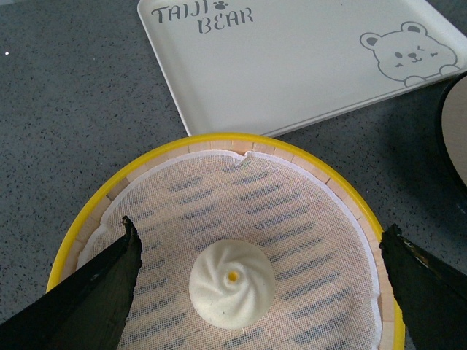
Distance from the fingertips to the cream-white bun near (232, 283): 86 mm.
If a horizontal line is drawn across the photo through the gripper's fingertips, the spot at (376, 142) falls above it.
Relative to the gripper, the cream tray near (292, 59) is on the right.
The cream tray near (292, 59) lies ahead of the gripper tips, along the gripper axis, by 304 mm.
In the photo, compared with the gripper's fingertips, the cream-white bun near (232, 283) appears lower.
